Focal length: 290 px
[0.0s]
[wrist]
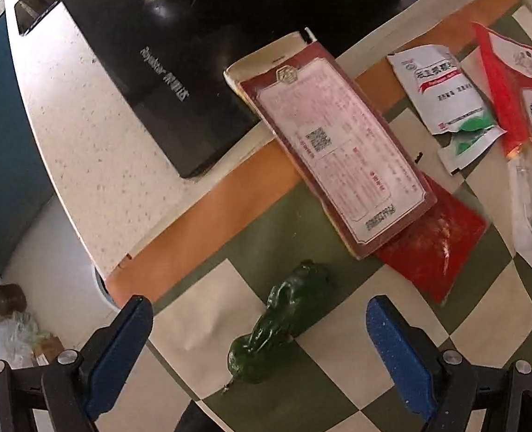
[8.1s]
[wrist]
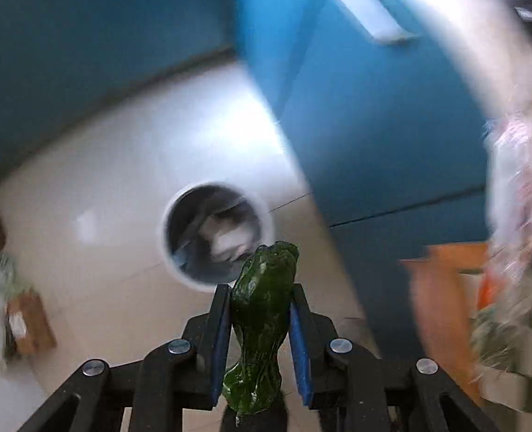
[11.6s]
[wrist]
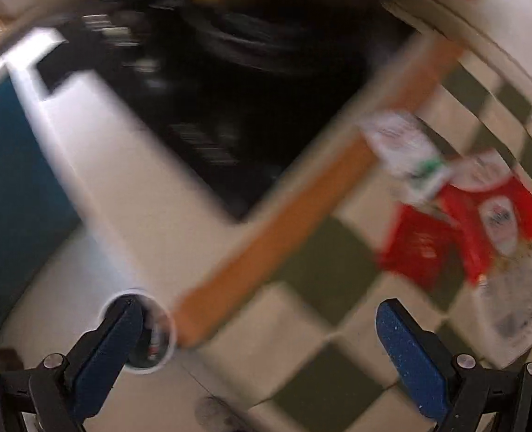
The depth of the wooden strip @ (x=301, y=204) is 0.256 meters.
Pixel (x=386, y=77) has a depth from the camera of 0.303 meters.
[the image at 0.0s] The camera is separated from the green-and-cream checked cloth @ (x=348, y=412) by 0.163 meters.
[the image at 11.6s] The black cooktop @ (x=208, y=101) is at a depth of 0.296 meters.
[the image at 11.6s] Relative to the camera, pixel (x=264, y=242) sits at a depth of 0.246 meters.
